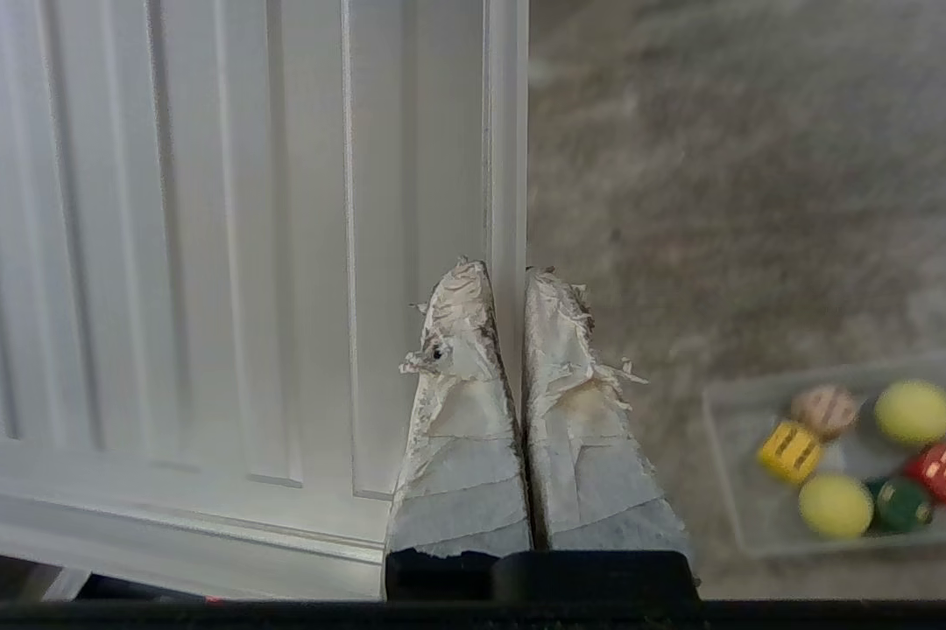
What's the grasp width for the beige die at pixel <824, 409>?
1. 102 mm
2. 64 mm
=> 2
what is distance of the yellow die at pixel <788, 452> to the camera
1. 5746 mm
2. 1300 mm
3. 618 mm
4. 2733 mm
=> 3
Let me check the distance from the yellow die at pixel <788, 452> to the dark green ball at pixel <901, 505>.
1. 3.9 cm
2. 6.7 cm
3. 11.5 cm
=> 3
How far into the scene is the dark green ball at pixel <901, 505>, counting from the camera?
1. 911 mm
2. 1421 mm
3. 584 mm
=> 3
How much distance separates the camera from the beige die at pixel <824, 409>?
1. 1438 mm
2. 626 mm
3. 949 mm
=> 2
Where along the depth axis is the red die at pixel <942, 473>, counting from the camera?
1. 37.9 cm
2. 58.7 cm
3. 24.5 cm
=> 2
